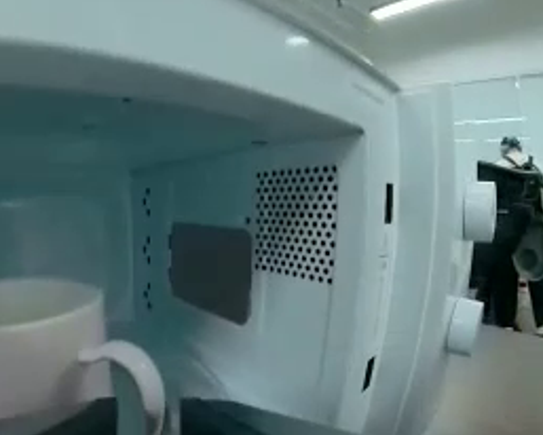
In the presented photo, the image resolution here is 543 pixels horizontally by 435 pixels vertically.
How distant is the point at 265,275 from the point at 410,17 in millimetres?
4939

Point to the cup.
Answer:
(11,355)

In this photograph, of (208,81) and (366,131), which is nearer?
(208,81)

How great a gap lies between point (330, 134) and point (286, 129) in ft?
0.076

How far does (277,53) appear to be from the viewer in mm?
112

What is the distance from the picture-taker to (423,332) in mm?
188

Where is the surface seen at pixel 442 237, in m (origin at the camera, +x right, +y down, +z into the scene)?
(0.096, 0.010, 0.184)

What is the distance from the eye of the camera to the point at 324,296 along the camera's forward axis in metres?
0.176

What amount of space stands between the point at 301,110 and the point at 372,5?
4.880 metres

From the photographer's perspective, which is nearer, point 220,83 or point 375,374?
point 220,83

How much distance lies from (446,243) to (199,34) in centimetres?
16.6

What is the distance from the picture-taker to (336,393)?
0.562ft

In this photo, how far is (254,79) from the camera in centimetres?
10.7

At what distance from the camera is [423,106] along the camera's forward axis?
18.2 centimetres

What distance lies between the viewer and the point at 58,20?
67 millimetres

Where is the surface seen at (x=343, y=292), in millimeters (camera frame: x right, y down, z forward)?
(38, 38, 171)

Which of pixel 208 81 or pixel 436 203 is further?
pixel 436 203

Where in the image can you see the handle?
(138, 355)

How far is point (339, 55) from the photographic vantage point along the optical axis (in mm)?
143
